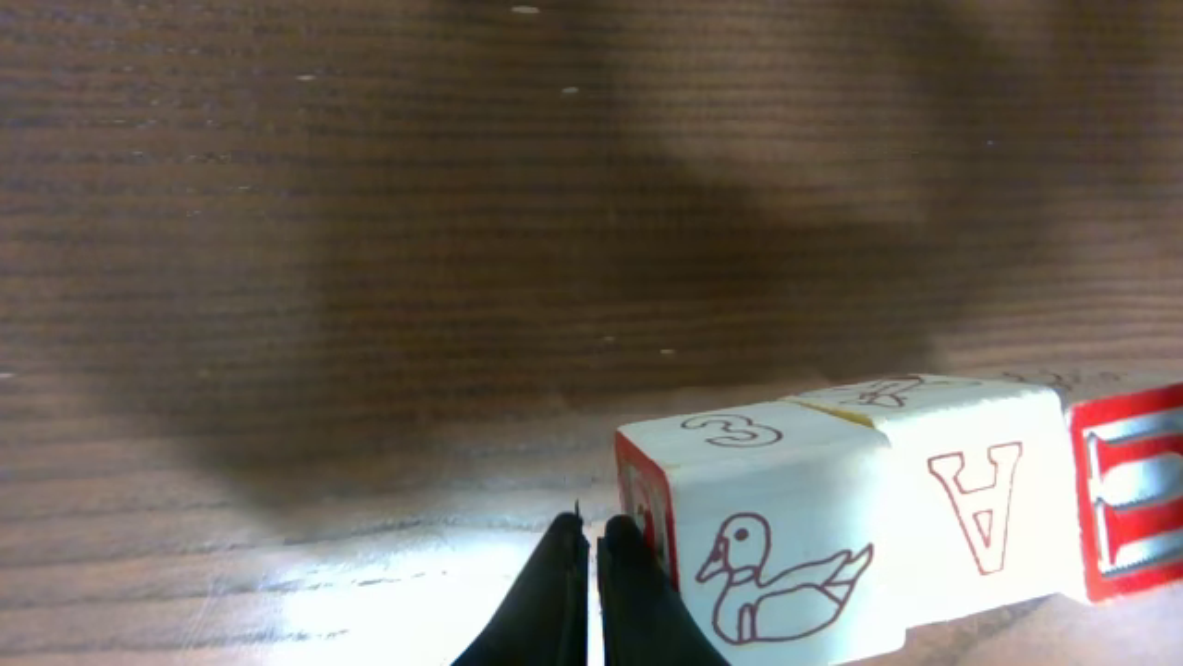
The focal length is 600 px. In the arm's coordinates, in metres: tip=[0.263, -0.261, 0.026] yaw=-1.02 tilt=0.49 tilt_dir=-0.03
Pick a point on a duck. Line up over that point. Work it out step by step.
Duck: at (762, 542)
Where the gripper would land: (547, 482)
Offset right in the image ≈ 0.017 m
Offset up in the image ≈ 0.007 m, after correcting for the viewing angle (in raw pixels, the point is below the landing spot)
Image right, in the arm's axes = (cos(yaw), sin(yaw)) = (cos(-1.02), sin(-1.02)) = (0.523, -0.852)
Image up, in the arm's axes = (-sin(yaw), cos(yaw)) = (0.852, 0.523)
Move = offset right · image right + offset up · image up = 0.017 · (0.523, -0.852) + 0.007 · (0.852, 0.523) = (0.015, -0.011) m
Target = tip + move = (0.263, -0.261) + (0.015, -0.011) = (0.278, -0.272) m
Distance to move = √(0.015² + (-0.011)²) = 0.019 m
Lined up before moving (within 0.02 m)? 0.019 < 0.02, so yes
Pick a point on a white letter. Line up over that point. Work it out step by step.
White letter: at (1130, 485)
Where the gripper would land: (547, 482)
Offset right in the image ≈ 0.080 m
Offset up in the image ≈ 0.011 m
Image right, in the arm's axes = (cos(yaw), sin(yaw)) = (cos(-1.02), sin(-1.02)) = (0.523, -0.852)
Image up, in the arm's axes = (-sin(yaw), cos(yaw)) = (0.852, 0.523)
Move = offset right · image right + offset up · image up = 0.080 · (0.523, -0.852) + 0.011 · (0.852, 0.523) = (0.051, -0.062) m
Target = tip + move = (0.263, -0.261) + (0.051, -0.062) = (0.314, -0.323) m
Distance to move = √(0.051² + (-0.062)²) = 0.080 m
Lined up before moving (within 0.02 m)? 0.080 ≥ 0.02, so no
